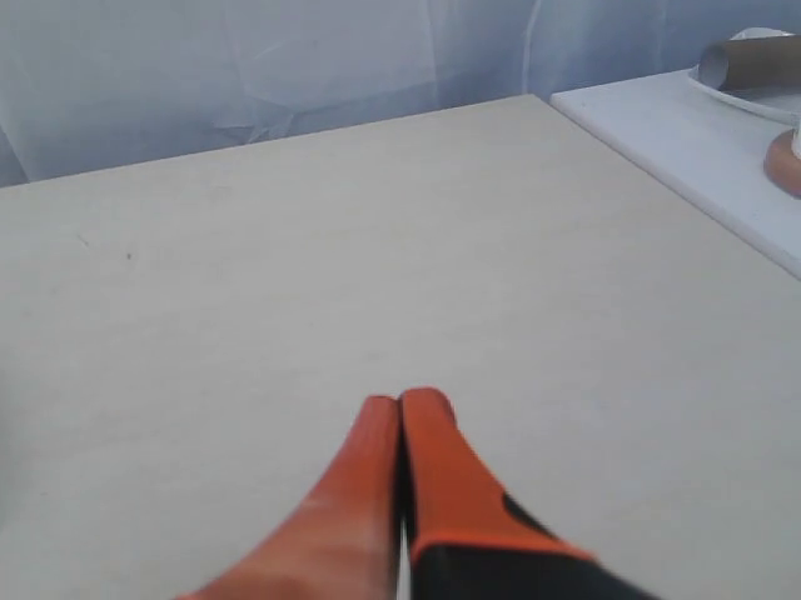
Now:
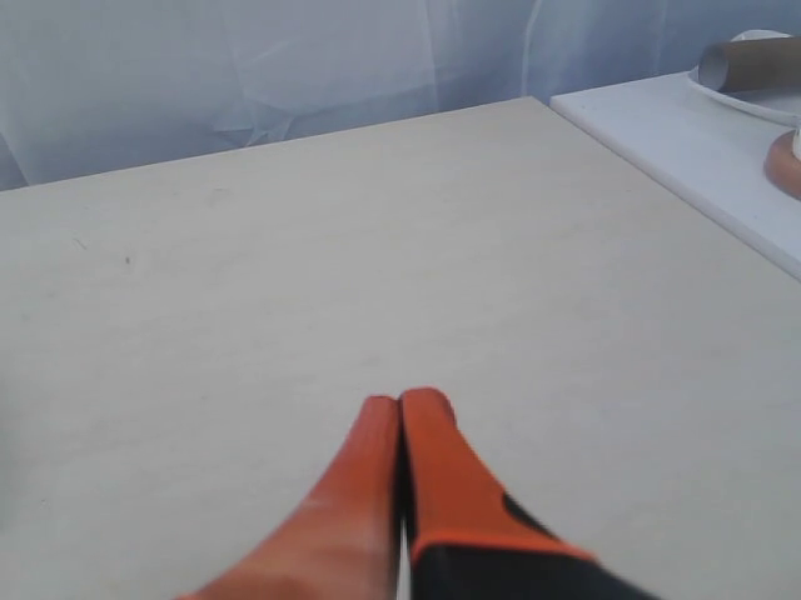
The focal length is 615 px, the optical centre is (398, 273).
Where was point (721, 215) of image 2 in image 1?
[720, 213]
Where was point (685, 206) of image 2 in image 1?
[684, 205]
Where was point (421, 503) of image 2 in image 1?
on the gripper
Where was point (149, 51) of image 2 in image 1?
[150, 48]
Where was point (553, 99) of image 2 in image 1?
[554, 96]
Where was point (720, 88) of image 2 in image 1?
[720, 86]
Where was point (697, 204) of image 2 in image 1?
[697, 202]
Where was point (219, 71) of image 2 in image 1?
[220, 68]
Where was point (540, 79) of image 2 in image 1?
[540, 76]
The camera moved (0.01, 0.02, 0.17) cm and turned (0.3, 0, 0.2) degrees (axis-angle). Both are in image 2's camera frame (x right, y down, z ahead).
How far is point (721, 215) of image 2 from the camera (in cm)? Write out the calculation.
Same point in image 1: (720, 213)
Lens distortion: small
Without the rotation = (720, 213) rotated by (-0.3, 0, -0.2) degrees = (720, 215)
Shift in x = 720 − 721 = -1 px, too small to triangulate
Depth ≈ 47.2 cm
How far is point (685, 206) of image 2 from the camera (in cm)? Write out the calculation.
Same point in image 1: (684, 205)
Lens distortion: small
Without the rotation = (684, 205) rotated by (-0.3, 0, -0.2) degrees = (684, 207)
Shift in x = 684 − 685 = -1 px, too small to triangulate
Depth ≈ 48.6 cm
